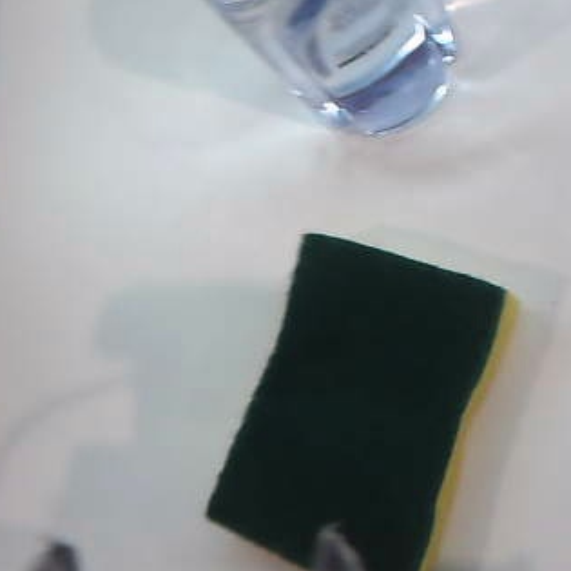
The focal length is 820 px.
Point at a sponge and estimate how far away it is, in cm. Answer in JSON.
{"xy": [367, 396], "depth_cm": 25.7}
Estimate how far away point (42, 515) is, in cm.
32.4
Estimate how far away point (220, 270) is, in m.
0.32
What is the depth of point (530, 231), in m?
0.28
